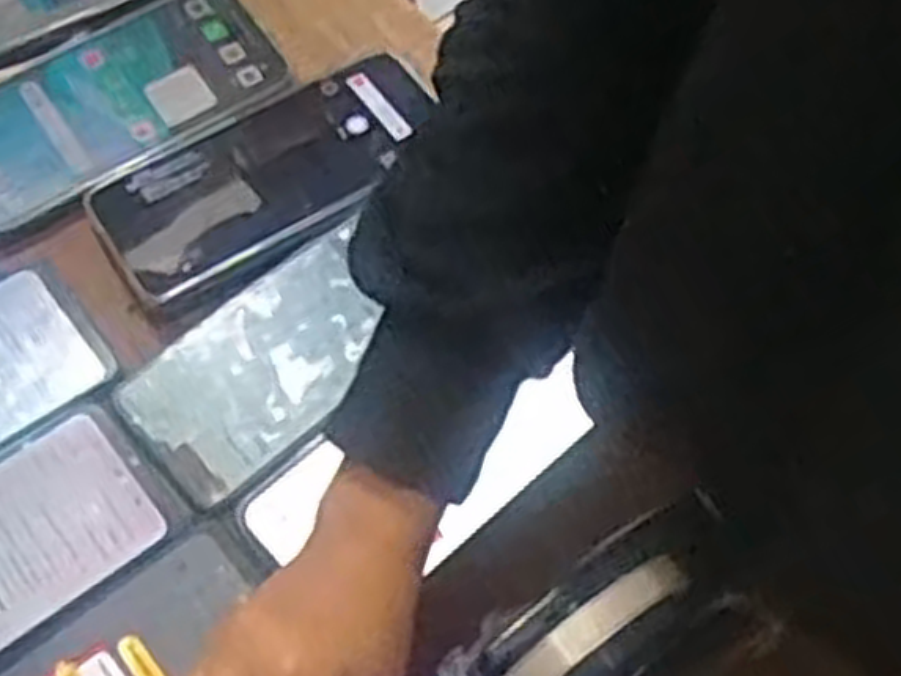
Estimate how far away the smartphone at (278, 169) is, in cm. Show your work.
Opposite edges: (111, 257), (430, 94)
Physical span across the line of sight ≈ 16.9 cm
Span in pixels = √((430 − 111)² + (257 − 94)²) = 358 px
Focal length ≈ 1200 px
Depth = focal length × physical span / span in pixels = 1200 × 16.9 / 358 = 56.6 cm
